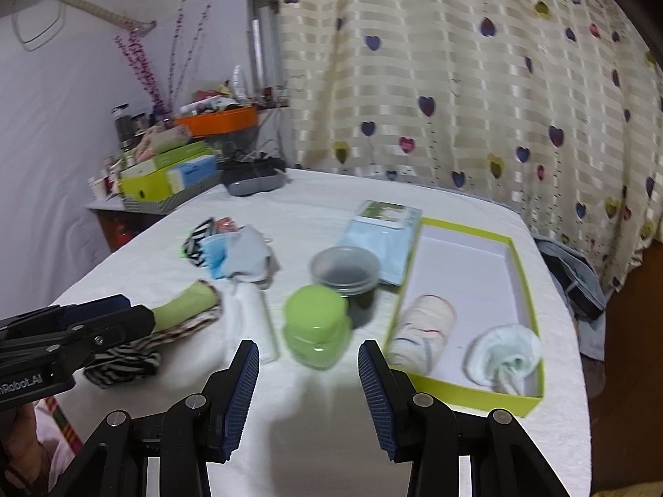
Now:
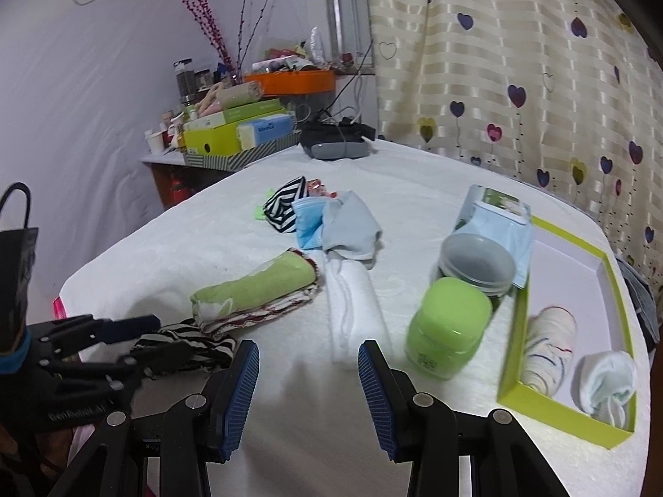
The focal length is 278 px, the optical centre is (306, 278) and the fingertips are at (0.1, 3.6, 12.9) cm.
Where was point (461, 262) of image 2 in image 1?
[326, 272]
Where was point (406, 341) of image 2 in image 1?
[287, 341]
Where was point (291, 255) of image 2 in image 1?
[198, 284]
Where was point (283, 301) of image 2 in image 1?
[193, 321]
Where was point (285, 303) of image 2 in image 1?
[194, 322]
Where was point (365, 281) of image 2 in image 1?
[256, 298]
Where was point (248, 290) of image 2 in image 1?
[166, 314]
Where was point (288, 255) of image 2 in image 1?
[196, 284]
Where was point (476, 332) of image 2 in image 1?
[333, 326]
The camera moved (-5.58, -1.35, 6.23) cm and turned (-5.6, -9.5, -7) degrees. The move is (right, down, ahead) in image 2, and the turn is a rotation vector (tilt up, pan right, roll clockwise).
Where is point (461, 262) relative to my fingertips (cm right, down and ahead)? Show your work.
Match in image 1: (326, 272)
Lens distortion: too large to triangulate
Estimated depth ~ 19.0 cm
Right of the camera ~ 12.1 cm
Down from the camera ~ -1.2 cm
From the fingertips = (right, down, depth) - fingertips = (12.1, -1.2, 19.0) - (0.1, 3.6, 12.9) = (12.0, -4.8, 6.1) cm
Is that point where the fingertips would close? no
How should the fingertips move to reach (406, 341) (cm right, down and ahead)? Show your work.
Match in image 1: (287, 341)
Lens distortion: too large to triangulate
Estimated depth ~ 19.4 cm
Right of the camera ~ 7.5 cm
Down from the camera ~ 4.8 cm
From the fingertips = (right, down, depth) - fingertips = (7.5, 4.8, 19.4) - (0.1, 3.6, 12.9) = (7.4, 1.2, 6.5) cm
Is that point where the fingertips would close? no
